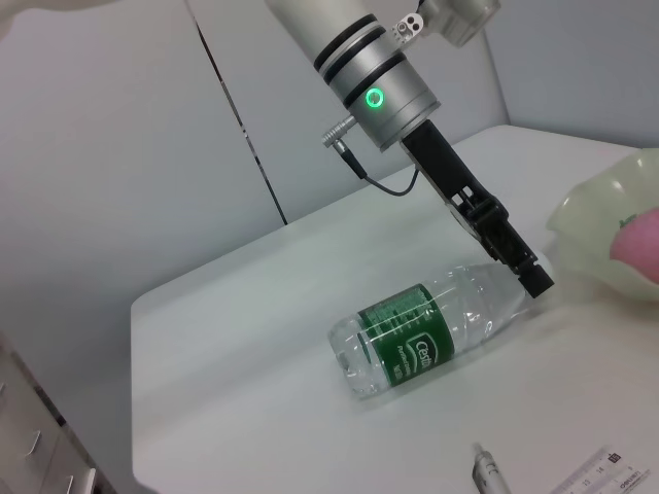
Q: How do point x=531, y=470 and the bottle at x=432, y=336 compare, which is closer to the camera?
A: Point x=531, y=470, it seems.
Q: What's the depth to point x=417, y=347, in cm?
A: I'd say 44.9 centimeters.
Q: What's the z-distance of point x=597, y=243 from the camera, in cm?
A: 48.9 centimeters from the camera.
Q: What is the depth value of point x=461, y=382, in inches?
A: Around 17.7 inches.
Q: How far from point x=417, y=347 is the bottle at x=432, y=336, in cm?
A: Close to 1.4 centimeters.
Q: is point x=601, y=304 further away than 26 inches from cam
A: No
